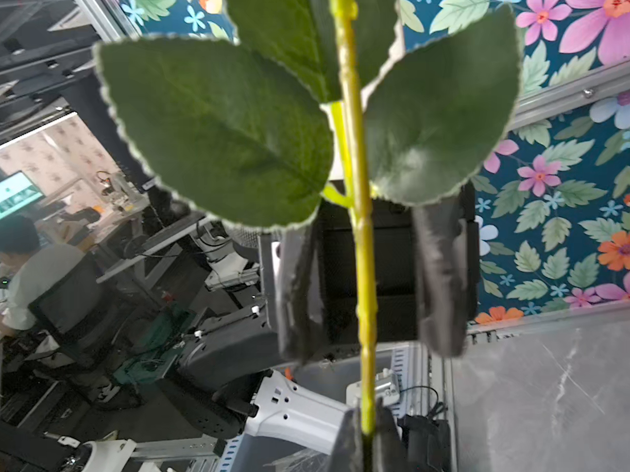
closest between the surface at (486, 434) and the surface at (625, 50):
the surface at (625, 50)
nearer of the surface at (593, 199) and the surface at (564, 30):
the surface at (564, 30)
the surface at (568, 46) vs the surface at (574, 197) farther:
the surface at (574, 197)
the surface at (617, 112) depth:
45 centimeters
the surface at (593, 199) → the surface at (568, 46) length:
25 centimeters
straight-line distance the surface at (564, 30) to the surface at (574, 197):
25 centimeters
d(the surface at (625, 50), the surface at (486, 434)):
56 centimeters
